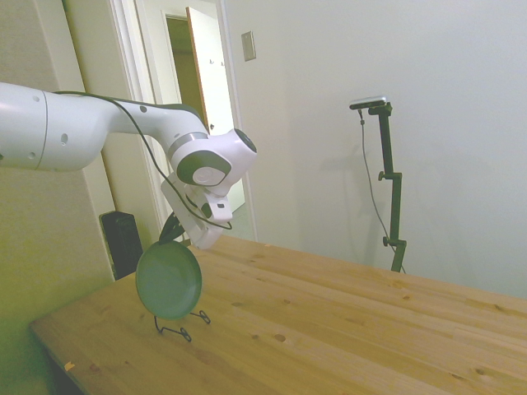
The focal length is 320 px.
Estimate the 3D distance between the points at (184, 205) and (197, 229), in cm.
6.8
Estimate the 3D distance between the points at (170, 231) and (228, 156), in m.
0.267
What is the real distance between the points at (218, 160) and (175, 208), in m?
0.216
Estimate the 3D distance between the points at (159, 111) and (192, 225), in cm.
25.7
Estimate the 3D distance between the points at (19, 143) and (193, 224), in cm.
38.2
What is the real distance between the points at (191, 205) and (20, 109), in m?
0.376
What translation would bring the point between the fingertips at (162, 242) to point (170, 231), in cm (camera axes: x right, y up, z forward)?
3.0, 3.0, -3.2
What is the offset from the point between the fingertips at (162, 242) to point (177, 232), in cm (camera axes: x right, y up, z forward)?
4.7, 2.9, -3.9
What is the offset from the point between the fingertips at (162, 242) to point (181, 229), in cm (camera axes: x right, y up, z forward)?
6.0, 3.8, -5.0
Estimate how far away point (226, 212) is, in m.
0.718
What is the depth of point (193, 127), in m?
0.619
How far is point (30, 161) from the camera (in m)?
0.419
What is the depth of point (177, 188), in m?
0.763
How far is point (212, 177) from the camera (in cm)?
62.2
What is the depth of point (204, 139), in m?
0.606
